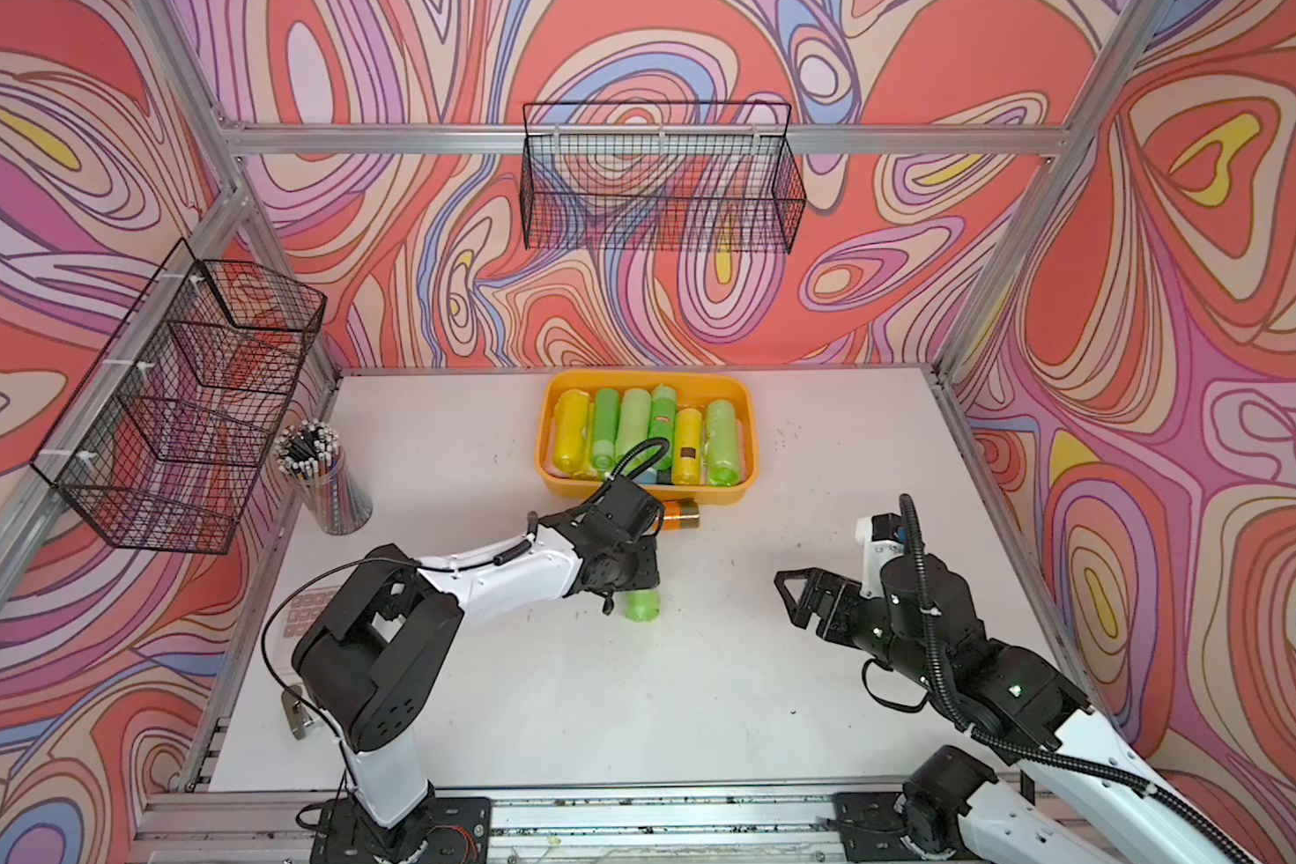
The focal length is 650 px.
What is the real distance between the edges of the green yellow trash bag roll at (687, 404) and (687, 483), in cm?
14.5
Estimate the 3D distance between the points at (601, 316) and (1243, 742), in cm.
100.8
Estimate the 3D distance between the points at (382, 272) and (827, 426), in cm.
81.5
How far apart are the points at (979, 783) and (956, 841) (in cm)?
6.7
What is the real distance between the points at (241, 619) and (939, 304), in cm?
126.8
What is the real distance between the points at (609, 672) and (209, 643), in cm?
55.6
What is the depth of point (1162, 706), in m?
0.78
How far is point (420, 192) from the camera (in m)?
0.99
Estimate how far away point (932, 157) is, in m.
0.96
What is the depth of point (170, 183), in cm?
82.4
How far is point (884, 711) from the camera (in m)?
0.64
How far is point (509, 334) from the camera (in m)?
1.20
